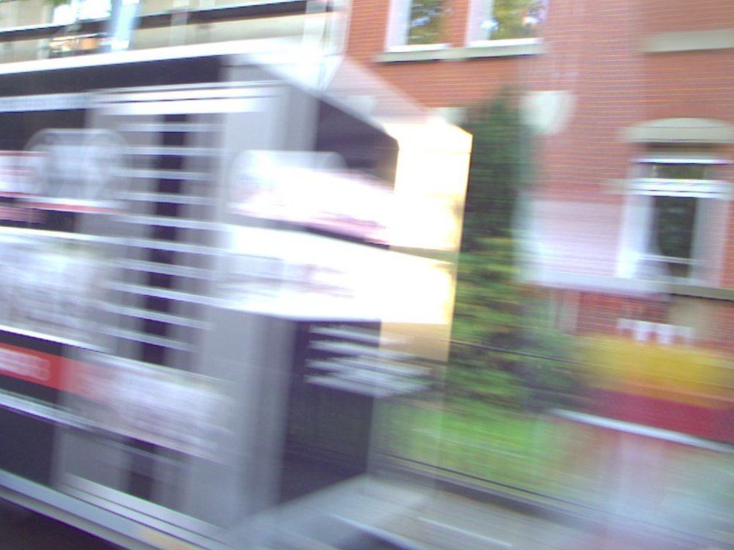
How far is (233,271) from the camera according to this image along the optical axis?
259 cm

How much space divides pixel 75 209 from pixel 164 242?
55 cm

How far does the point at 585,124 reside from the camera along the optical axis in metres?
2.43

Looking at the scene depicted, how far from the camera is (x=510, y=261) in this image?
8.95m

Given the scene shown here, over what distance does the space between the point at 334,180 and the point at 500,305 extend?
692cm

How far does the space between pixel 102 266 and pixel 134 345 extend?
0.36m

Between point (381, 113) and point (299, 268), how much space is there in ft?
2.76

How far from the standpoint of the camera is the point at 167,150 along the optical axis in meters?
2.74

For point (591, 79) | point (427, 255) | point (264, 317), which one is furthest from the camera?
point (427, 255)

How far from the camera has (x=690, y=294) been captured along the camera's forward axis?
9.17 metres

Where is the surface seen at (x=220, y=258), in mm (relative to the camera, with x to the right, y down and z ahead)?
(-533, -59, 2608)

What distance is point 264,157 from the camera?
99.8 inches

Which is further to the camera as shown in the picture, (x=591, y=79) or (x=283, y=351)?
(x=283, y=351)

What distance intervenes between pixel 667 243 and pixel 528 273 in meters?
8.03

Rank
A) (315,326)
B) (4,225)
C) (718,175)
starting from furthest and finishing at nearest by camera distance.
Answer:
1. (718,175)
2. (4,225)
3. (315,326)

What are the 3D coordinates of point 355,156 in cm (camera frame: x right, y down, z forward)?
(-5, -48, 307)

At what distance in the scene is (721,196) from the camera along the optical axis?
34.9 ft

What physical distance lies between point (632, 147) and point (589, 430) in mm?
4446

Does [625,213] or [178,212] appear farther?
[625,213]

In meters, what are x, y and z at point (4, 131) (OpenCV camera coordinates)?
(-1.67, -0.63, 3.23)

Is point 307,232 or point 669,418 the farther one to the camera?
point 307,232

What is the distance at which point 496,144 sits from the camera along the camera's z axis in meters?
9.36

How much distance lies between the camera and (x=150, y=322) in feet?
9.06
